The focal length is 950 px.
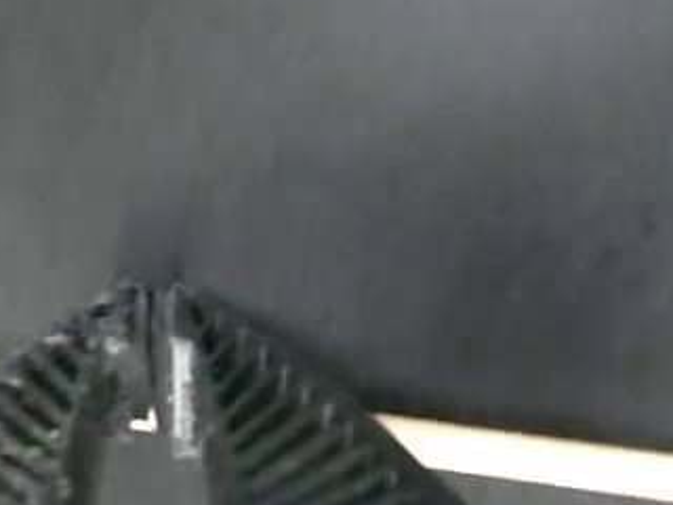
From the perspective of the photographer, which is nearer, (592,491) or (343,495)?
(343,495)

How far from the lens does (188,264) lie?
0.441 ft

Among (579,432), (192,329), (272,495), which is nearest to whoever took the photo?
(272,495)

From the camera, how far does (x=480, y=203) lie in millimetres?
131

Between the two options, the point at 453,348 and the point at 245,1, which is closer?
the point at 245,1

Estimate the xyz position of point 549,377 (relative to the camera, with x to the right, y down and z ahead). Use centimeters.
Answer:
(3.0, 1.8, 14.4)

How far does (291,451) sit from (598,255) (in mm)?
55

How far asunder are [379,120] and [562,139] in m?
0.023

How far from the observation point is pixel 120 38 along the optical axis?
0.387 ft

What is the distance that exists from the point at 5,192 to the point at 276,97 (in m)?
0.040

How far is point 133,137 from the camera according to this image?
4.90 inches

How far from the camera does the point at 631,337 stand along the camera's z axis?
0.141m

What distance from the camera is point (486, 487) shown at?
146 mm

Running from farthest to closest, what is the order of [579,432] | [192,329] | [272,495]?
[579,432]
[192,329]
[272,495]

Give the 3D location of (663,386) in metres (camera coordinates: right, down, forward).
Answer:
(0.046, 0.019, 0.146)

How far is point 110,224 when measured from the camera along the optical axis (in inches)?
5.15

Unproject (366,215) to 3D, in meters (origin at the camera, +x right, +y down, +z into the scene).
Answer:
(0.004, -0.005, 0.131)

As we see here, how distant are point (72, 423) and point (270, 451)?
22 millimetres

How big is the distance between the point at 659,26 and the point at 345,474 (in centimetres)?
6.5

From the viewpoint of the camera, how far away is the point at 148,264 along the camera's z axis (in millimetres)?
134

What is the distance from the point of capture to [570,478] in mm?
149

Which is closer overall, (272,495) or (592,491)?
(272,495)
